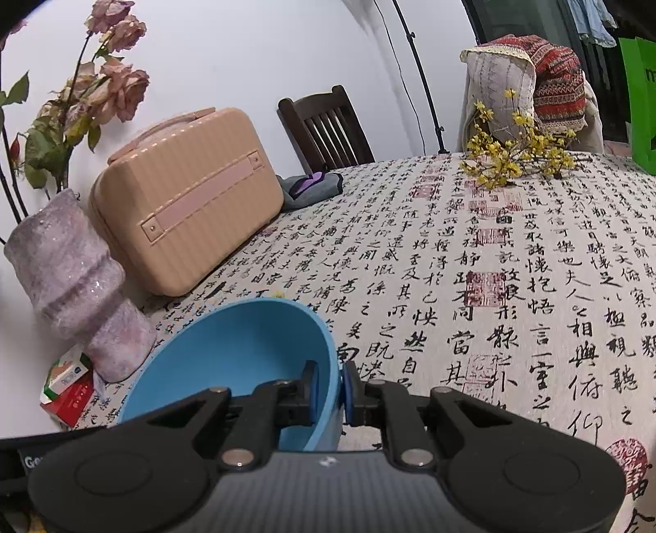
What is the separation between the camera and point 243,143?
48.8 centimetres

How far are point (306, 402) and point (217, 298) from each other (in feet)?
1.166

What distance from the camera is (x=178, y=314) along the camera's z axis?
1.395ft

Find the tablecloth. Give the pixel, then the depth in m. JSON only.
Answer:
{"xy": [513, 287], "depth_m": 0.245}

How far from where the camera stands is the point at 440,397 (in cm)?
8.3

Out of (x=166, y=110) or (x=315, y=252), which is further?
(x=166, y=110)

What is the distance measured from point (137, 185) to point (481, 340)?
0.451m

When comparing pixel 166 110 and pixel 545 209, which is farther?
pixel 166 110

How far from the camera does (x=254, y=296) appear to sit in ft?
1.270

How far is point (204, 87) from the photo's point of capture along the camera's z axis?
0.578 metres

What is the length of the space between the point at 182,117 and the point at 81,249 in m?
0.293

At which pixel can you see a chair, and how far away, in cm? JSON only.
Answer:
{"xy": [328, 127], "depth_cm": 97.3}

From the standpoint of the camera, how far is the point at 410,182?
52.7cm

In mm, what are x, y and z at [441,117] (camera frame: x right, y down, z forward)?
(648, -1034, 1459)

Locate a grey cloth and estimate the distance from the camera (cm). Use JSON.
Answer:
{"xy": [312, 187], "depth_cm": 62.7}

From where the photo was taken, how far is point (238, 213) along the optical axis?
50.4cm

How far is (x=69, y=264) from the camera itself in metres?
0.256

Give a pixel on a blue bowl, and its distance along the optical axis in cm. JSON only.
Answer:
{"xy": [246, 349], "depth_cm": 20.6}

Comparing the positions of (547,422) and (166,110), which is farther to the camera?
(166,110)

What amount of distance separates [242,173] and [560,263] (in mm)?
499

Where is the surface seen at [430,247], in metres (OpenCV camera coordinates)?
(0.118, -0.057, 0.341)
